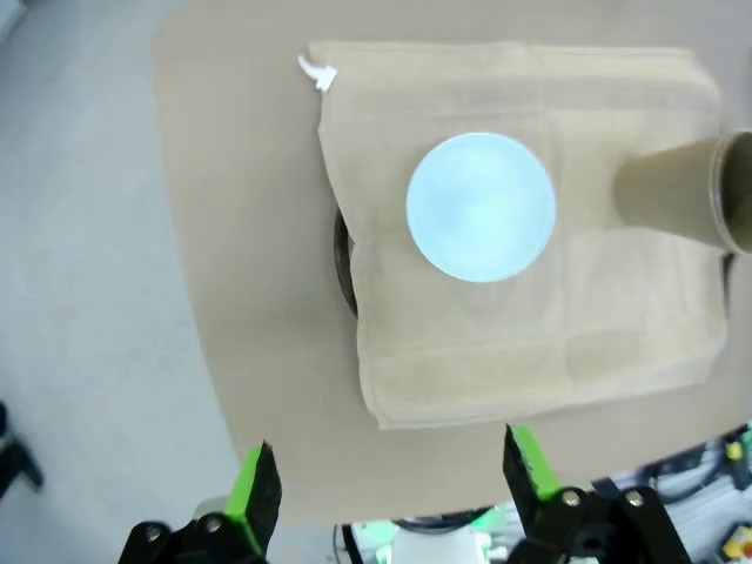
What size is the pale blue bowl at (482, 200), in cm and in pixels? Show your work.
Actual size ≈ 11.5 cm
Opposite edges: (480, 133), (480, 281)
Size in the image = 281 - 133 = 148 px
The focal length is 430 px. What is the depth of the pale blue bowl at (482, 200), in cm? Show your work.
Depth = focal length × actual size / size in the image = 430 × 11.5 / 148 = 33.4 cm
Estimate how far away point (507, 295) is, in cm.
37.6
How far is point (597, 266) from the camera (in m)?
0.37
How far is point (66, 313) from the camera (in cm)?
94.0
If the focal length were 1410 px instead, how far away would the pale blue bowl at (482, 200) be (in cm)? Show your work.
Depth = focal length × actual size / size in the image = 1410 × 11.5 / 148 = 109.6 cm
